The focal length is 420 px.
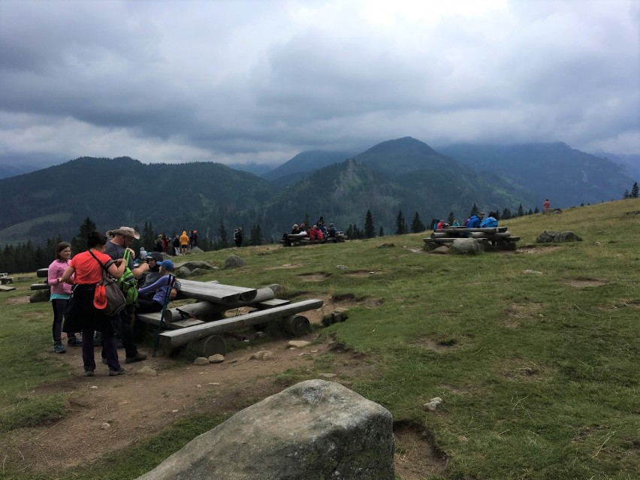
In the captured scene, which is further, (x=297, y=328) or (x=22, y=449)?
(x=297, y=328)

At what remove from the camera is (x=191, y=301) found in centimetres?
1357

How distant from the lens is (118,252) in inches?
320

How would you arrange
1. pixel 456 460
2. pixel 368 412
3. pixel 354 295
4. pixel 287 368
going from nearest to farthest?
1. pixel 368 412
2. pixel 456 460
3. pixel 287 368
4. pixel 354 295

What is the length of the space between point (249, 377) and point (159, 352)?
311 centimetres

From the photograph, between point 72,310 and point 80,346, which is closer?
point 72,310

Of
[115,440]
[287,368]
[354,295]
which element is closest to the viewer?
[115,440]

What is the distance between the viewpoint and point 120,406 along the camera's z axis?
6.32 meters

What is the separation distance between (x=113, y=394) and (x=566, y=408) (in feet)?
21.5

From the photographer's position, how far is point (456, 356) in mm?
6805

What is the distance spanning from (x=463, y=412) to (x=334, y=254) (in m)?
17.1

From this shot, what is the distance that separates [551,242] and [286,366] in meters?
16.4

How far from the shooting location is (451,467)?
14.0ft

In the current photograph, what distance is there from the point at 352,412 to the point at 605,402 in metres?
3.90

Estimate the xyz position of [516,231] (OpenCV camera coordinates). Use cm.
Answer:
(1378, -58, 2977)

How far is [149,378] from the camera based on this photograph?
296 inches

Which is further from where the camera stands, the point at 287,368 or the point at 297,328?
the point at 297,328

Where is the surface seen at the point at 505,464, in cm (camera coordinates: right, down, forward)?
(184, 223, 422)

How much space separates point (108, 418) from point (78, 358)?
3.90m

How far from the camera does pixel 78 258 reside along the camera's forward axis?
7.37 metres

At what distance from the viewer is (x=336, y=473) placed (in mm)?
2973

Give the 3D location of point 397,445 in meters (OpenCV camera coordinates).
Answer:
(0.88, 2.33, 4.82)

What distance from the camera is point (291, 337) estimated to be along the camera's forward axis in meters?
9.59
